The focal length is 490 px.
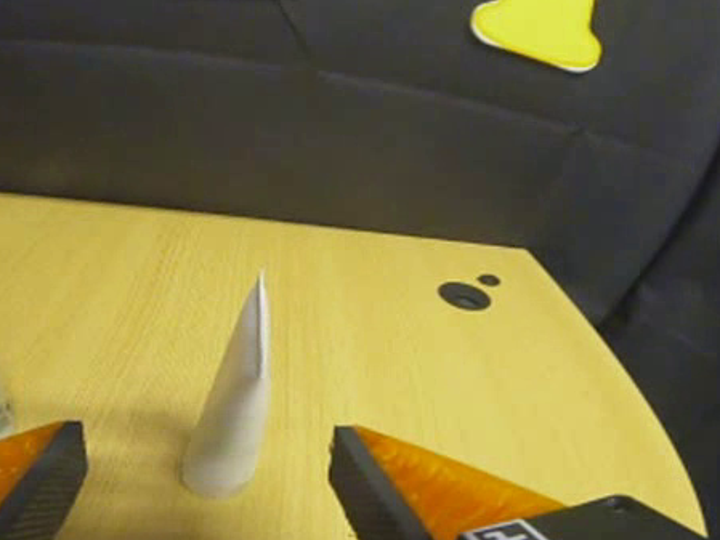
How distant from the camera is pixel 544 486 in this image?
291mm

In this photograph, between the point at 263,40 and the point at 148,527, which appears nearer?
the point at 148,527

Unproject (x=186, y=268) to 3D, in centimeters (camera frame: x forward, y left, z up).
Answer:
(41.3, 15.3, 0.2)

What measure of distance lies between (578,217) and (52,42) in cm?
67.2

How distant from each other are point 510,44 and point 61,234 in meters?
0.519

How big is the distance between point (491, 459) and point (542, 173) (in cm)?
40.3

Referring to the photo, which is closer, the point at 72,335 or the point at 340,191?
the point at 72,335

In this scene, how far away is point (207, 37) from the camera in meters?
0.383

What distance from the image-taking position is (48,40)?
0.338m

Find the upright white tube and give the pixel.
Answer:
(234,399)

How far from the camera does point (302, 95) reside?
447 mm

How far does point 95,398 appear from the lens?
25.6 cm

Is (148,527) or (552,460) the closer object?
(148,527)

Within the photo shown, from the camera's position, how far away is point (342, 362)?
0.352 meters

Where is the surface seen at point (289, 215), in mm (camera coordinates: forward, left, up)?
(550, 79, 70)

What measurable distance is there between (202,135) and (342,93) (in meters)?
0.150

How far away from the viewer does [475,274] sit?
0.543m

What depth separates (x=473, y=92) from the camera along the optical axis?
47.4 cm
